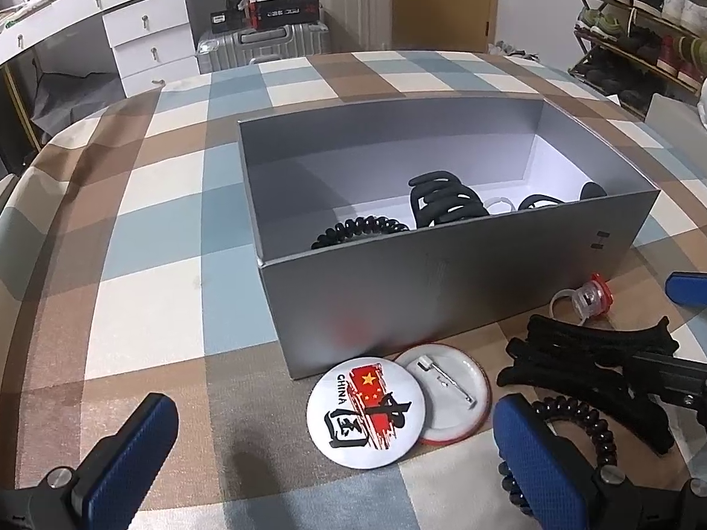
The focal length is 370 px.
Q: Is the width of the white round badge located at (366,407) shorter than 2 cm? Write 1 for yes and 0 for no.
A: 0
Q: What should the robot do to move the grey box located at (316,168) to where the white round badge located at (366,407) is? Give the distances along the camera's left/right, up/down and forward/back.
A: Right by 2.0 cm, down by 10.3 cm, back by 5.4 cm.
